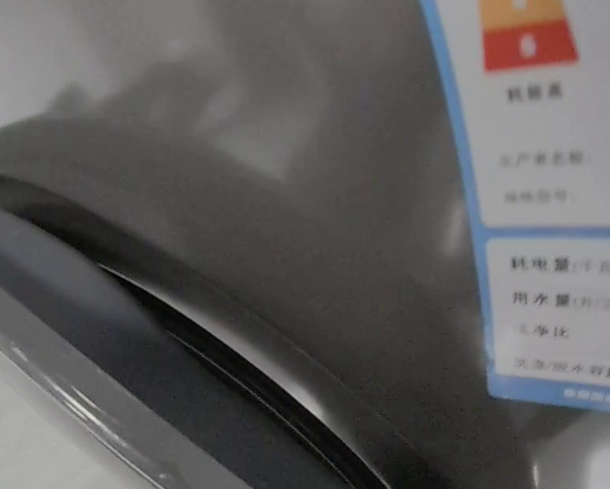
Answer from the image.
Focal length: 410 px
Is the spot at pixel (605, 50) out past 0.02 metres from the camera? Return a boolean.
True

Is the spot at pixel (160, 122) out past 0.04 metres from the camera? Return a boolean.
True

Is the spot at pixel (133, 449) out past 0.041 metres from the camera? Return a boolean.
True

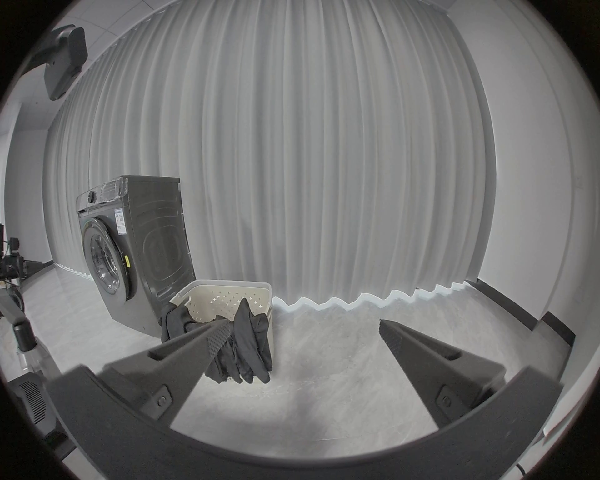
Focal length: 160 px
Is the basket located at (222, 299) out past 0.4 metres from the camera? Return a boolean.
True

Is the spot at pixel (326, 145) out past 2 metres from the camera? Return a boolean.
False

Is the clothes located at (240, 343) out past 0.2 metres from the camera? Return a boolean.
True

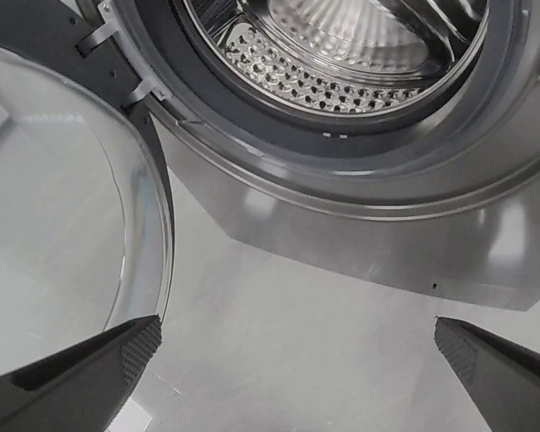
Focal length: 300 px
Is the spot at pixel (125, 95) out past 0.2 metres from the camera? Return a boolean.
True

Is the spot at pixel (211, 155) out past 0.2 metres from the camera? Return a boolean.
True

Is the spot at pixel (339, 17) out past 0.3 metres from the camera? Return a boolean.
True

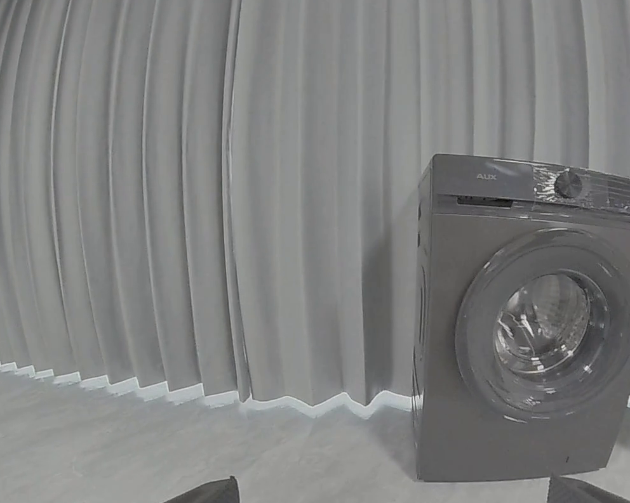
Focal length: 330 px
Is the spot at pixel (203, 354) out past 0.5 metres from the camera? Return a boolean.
True

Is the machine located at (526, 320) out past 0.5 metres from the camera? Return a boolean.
True

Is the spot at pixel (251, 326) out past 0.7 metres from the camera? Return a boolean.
True

